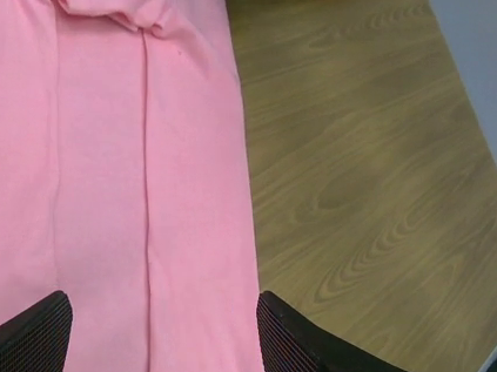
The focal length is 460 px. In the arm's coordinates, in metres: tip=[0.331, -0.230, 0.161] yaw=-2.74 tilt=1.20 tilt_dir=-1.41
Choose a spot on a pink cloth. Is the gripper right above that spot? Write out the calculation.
Pink cloth: at (66, 150)
Spot straight below the gripper: (43, 326)
Gap right in the image ≈ 0.006 m
Gap up in the image ≈ 0.114 m
Image right, in the arm's axes = (cos(yaw), sin(yaw)) = (cos(-2.74), sin(-2.74)) = (-0.920, -0.391)
Image up, in the arm's axes = (-sin(yaw), cos(yaw)) = (0.391, -0.920)
Move = gap right × image right + gap up × image up = 0.006 × (-0.920, -0.391) + 0.114 × (0.391, -0.920) = (0.039, -0.107) m
Target = tip + move = (0.331, -0.230) + (0.039, -0.107) = (0.370, -0.337) m
Distance to move = √(0.039² + (-0.107)²) = 0.114 m
Lined up (within 0.02 m)? 0.114 ≥ 0.02, so no
